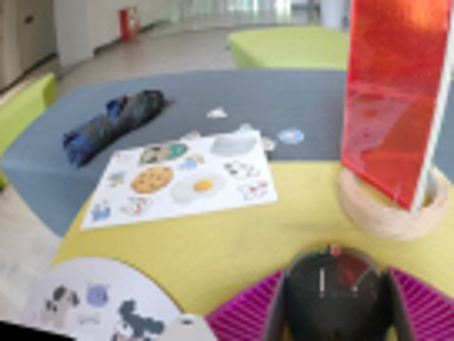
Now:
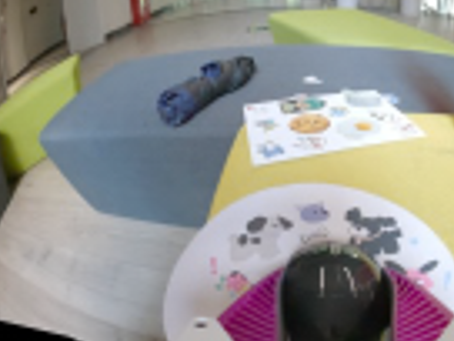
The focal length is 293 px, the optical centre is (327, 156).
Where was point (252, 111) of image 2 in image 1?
[116, 160]
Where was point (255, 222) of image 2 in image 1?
[58, 290]
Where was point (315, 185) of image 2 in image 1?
[111, 263]
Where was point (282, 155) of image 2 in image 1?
[104, 220]
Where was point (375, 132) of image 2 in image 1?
[213, 193]
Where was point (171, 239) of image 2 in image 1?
hidden
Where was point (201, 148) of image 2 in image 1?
hidden
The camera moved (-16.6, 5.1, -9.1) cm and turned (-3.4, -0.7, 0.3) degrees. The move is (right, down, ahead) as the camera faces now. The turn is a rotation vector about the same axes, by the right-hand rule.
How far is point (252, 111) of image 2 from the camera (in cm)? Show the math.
Same point in image 1: (116, 160)
Lens distortion: too large to triangulate
Depth by eye ≈ 39.7 cm
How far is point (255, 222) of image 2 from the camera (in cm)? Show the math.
Same point in image 1: (58, 290)
Lens distortion: too large to triangulate
Depth by eye ≈ 23.9 cm
